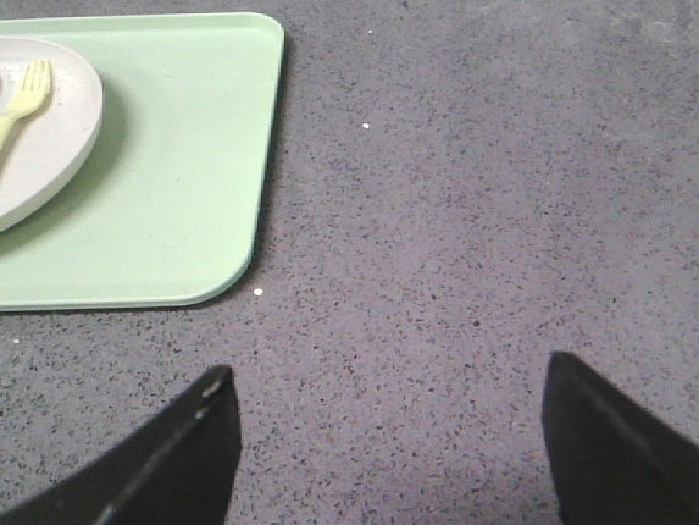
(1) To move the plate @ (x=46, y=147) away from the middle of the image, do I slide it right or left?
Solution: left
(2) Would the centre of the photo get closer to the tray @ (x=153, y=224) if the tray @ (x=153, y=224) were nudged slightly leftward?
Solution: no
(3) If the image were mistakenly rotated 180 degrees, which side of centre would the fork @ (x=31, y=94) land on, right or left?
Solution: right
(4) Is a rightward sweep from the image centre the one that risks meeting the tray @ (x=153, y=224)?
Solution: no
